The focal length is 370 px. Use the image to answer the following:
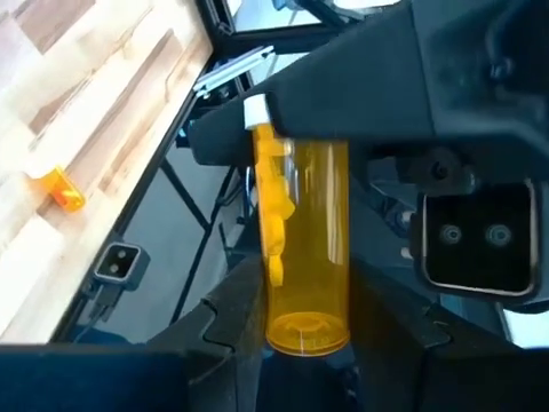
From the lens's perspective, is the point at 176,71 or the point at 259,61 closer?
the point at 176,71

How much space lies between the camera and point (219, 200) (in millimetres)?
2454

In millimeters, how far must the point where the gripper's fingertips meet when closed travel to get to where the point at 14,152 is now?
337

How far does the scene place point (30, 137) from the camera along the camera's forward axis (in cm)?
34.5

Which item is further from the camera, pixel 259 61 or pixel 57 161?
pixel 259 61

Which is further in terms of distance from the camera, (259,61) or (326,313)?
(259,61)

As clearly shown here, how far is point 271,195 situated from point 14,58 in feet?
1.156

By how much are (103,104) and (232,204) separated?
2228 millimetres

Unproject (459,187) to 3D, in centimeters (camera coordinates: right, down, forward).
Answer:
(6.0, -0.6, 11.9)

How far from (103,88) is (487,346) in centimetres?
46.1

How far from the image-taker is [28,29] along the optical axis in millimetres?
338

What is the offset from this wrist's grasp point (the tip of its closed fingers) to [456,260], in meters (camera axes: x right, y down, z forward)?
(0.051, -0.001, 0.016)

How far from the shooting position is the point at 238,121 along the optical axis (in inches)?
3.87

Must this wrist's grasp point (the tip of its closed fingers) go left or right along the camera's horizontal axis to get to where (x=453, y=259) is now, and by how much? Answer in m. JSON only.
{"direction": "right", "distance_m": 0.050}

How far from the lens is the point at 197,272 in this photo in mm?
2260

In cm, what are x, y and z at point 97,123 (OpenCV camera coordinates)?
(-20.0, -9.4, 42.1)

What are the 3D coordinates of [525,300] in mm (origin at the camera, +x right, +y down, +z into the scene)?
(81, 30, 117)

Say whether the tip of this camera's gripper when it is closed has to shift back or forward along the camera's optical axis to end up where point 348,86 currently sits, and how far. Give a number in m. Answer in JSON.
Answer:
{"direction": "back", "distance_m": 0.026}

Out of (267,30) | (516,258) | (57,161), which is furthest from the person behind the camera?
(267,30)

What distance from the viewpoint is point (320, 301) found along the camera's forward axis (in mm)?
98

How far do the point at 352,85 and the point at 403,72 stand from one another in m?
0.011

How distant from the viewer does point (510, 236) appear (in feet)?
0.384

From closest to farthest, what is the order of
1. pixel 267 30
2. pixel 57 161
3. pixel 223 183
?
pixel 57 161
pixel 267 30
pixel 223 183

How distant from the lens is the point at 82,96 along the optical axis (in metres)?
0.400

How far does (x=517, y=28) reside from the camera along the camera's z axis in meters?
0.086

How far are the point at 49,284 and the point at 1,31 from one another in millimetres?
235

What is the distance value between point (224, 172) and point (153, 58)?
2.008m
